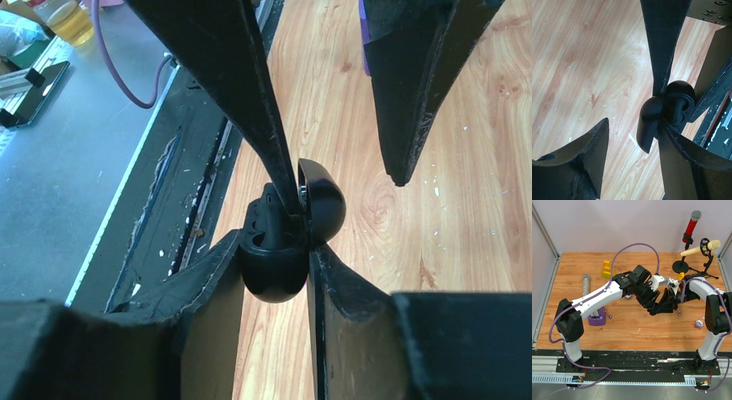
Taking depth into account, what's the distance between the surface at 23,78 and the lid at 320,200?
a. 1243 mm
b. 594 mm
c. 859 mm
c
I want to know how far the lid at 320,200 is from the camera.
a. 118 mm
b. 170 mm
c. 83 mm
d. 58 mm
a
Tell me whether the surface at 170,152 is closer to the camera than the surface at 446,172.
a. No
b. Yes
a
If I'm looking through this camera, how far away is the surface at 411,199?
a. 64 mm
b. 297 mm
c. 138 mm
b
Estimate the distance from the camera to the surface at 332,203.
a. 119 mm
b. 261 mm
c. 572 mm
a
